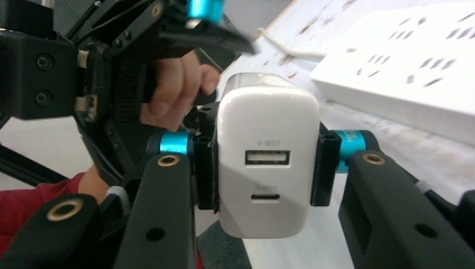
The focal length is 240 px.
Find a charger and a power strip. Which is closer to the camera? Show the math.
Charger: at (269, 151), depth ≈ 8.6 cm
Power strip: at (413, 72), depth ≈ 15.9 cm
Compare the depths: 8.6 < 15.9
Answer: charger
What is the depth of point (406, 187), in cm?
6.4
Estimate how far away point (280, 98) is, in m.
0.08
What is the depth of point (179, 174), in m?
0.07
